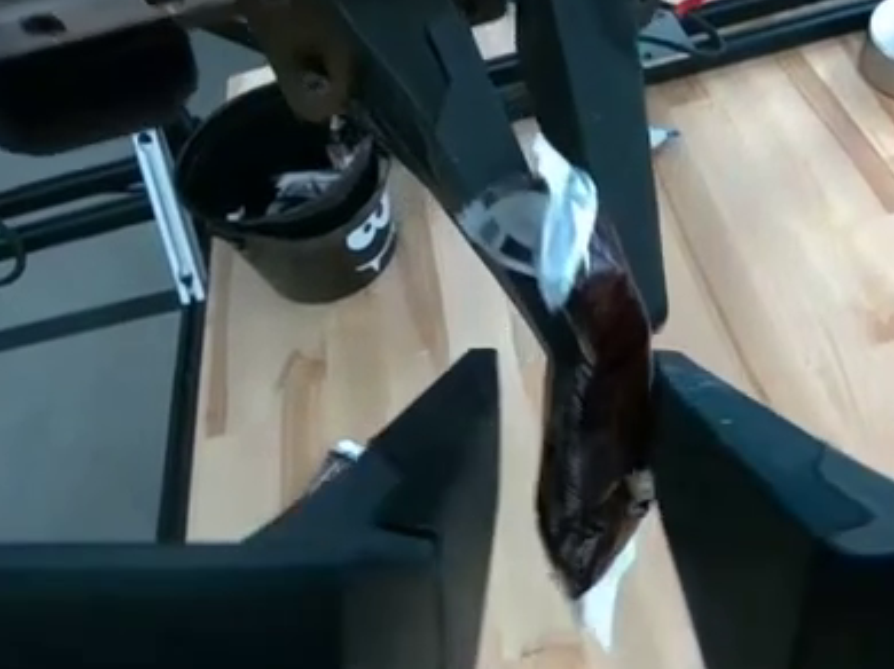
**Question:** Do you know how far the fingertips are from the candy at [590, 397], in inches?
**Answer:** 0.6

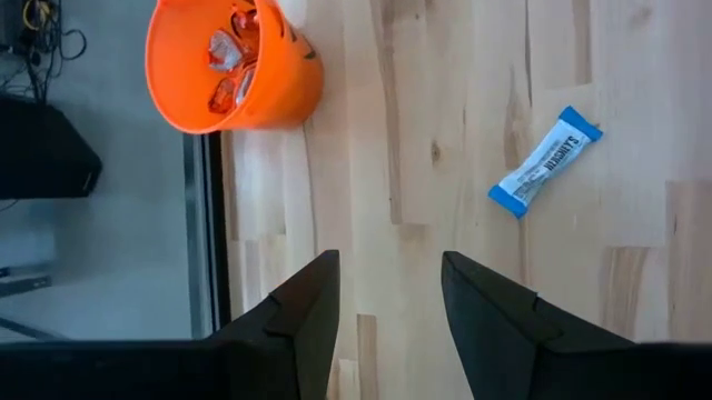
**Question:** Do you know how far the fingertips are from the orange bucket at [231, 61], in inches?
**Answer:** 12.4

